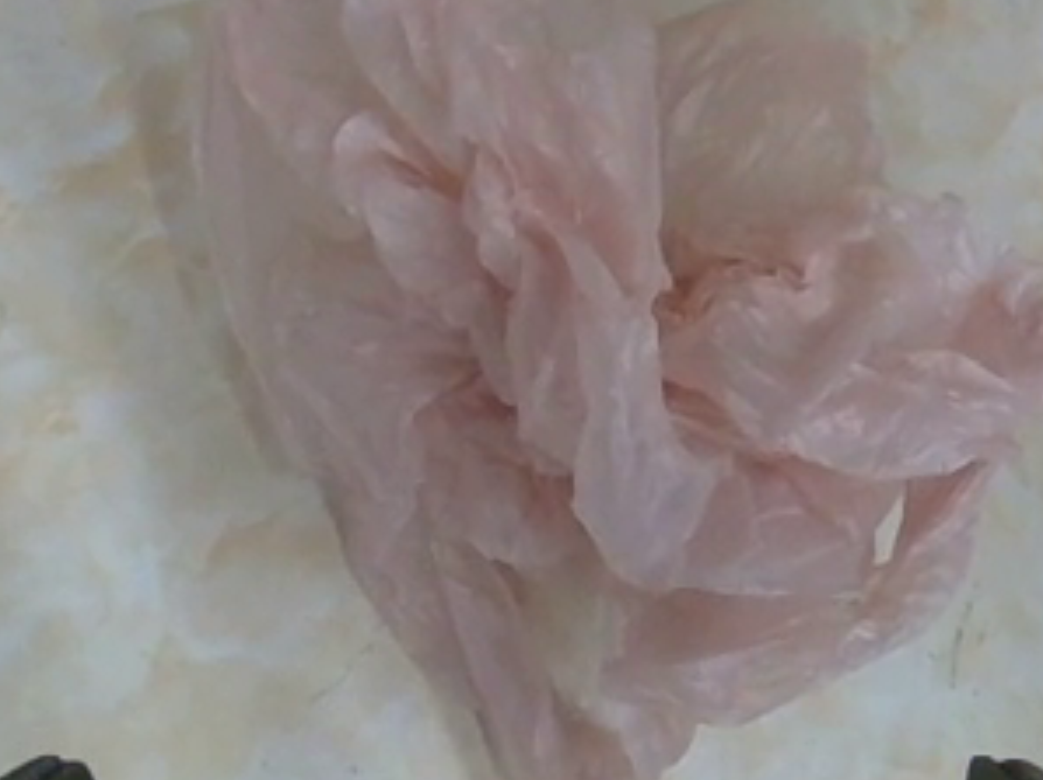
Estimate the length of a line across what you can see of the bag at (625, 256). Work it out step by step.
Physical size ≈ 14.8 cm
Edge pixels: (326, 488), (866, 71)
Size in pixels = √((866 − 326)² + (488 − 71)²) = 682 px
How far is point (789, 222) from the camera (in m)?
0.31
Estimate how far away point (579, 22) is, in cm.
26.3
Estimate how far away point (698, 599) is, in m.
0.30
